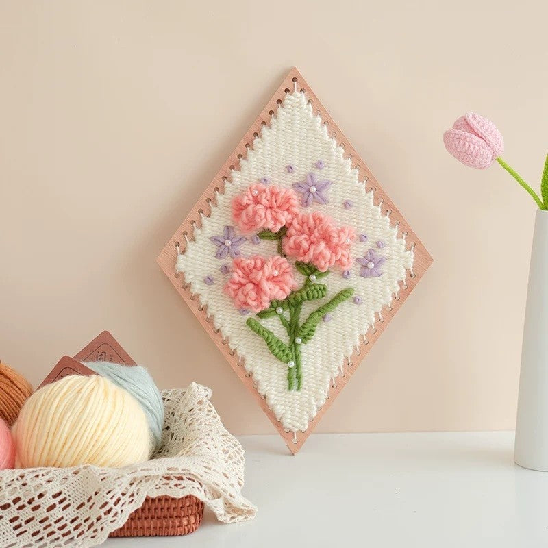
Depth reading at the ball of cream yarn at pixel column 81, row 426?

It's 0.736 metres away.

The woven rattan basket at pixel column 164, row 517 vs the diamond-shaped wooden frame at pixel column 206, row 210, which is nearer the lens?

The woven rattan basket, by the look of it.

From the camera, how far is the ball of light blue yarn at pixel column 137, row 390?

It's about 0.800 metres away.

